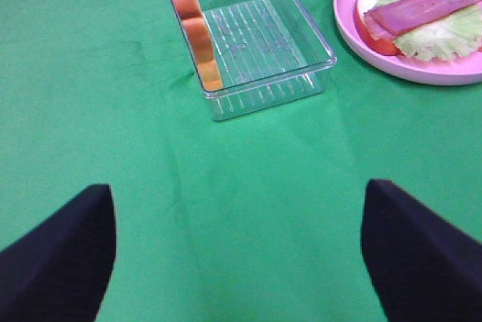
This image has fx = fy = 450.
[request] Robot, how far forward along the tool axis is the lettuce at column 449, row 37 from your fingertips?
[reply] 359 mm
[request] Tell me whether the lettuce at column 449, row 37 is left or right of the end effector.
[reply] right
